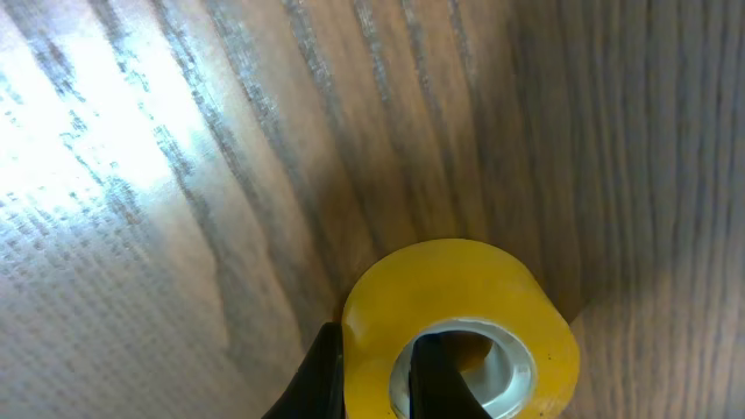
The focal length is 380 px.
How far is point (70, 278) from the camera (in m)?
0.084
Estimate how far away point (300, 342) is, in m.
0.100
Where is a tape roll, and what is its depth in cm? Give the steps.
Position in the image: (448, 285)
Opposite edges: (342, 328), (568, 328)
Apparent size = 568 - 342 = 226 px
True size ~ 5.3 cm
Distance = focal length * true size / apparent size = 380 * 5.3 / 226 = 8.9 cm
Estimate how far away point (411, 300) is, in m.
0.083
